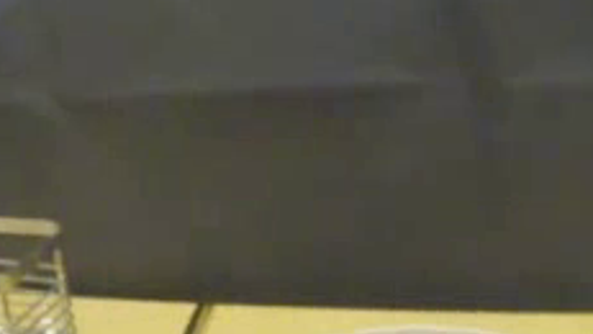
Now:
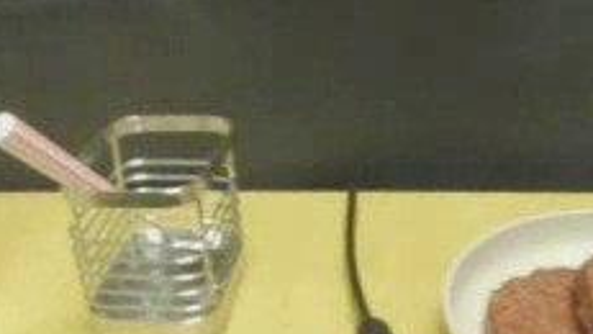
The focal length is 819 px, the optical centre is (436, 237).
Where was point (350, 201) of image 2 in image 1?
[199, 314]
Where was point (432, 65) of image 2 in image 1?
[286, 175]
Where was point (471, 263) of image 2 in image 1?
out of view
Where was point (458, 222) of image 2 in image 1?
out of view
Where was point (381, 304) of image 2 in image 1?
out of view
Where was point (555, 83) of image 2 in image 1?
[411, 195]
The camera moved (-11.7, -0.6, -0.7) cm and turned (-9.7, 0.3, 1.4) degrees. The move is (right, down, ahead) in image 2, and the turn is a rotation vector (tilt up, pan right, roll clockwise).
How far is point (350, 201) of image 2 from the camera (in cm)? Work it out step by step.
Same point in image 1: (199, 314)
Lens distortion: too large to triangulate
Depth by eye ≈ 60.5 cm
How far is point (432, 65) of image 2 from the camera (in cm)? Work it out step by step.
Same point in image 1: (286, 175)
Lens distortion: too large to triangulate
Depth by eye ≈ 60.3 cm
